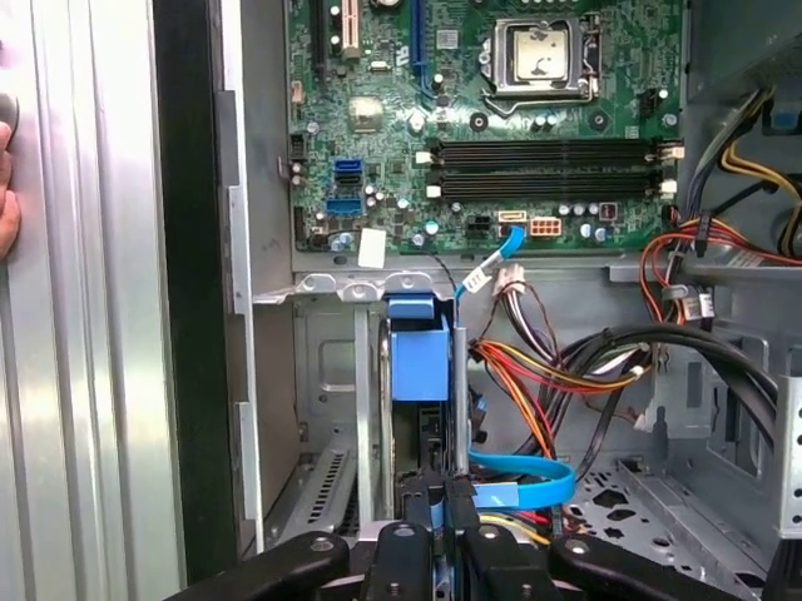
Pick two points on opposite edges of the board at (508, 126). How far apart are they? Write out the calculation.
Physical span ≈ 24.8 cm
Edge pixels: (290, 126), (678, 126)
Span in pixels = 678 − 290 = 388 px
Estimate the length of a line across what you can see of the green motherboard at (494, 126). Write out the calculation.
Physical span ≈ 24.7 cm
Edge pixels: (291, 126), (678, 126)
Span in pixels = 678 − 291 = 387 px
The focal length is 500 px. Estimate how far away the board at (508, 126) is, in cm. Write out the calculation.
Distance from the camera = focal length × physical span ÷ span in pixels = 500 × 24.8 ÷ 388 = 32.0 cm
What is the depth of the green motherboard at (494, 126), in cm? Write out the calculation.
Distance from the camera = focal length × physical span ÷ span in pixels = 500 × 24.7 ÷ 387 = 31.9 cm
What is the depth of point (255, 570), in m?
0.10
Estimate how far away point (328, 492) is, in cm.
27.5
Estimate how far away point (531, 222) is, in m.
0.31
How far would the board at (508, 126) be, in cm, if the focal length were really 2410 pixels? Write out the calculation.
Distance from the camera = focal length × physical span ÷ span in pixels = 2410 × 24.8 ÷ 388 = 154.0 cm
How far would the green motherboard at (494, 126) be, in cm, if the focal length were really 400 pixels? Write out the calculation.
Distance from the camera = focal length × physical span ÷ span in pixels = 400 × 24.7 ÷ 387 = 25.5 cm
